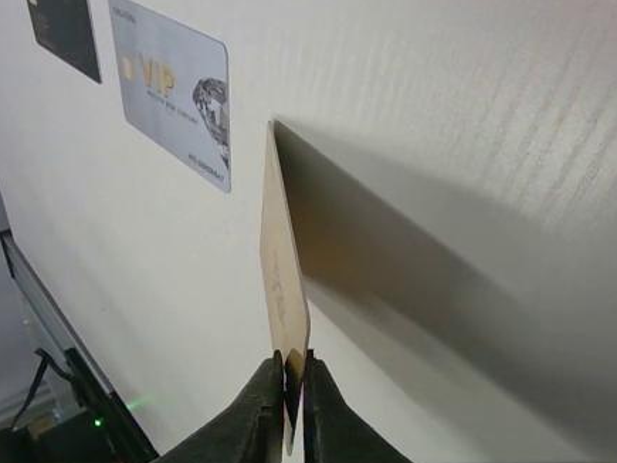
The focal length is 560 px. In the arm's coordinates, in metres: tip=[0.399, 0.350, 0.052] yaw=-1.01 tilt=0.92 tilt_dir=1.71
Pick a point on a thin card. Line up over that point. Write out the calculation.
Thin card: at (173, 67)
Spot straight below the gripper: (384, 321)
Error right in the image ≈ -0.109 m
Error up in the image ≈ 0.060 m
Image right, in the arm's axes = (cos(yaw), sin(yaw)) = (cos(-1.01), sin(-1.01)) = (0.532, -0.847)
Image up, in the arm's axes = (-sin(yaw), cos(yaw)) = (0.847, 0.532)
Move = error right × image right + error up × image up = -0.109 × (0.532, -0.847) + 0.060 × (0.847, 0.532) = (-0.007, 0.124) m
Goal = tip + move = (0.399, 0.350) + (-0.007, 0.124) = (0.392, 0.474) m
Distance to move = √((-0.007)² + 0.124²) = 0.124 m
Lined up to begin with (within 0.02 m)? 0.124 ≥ 0.02, so no
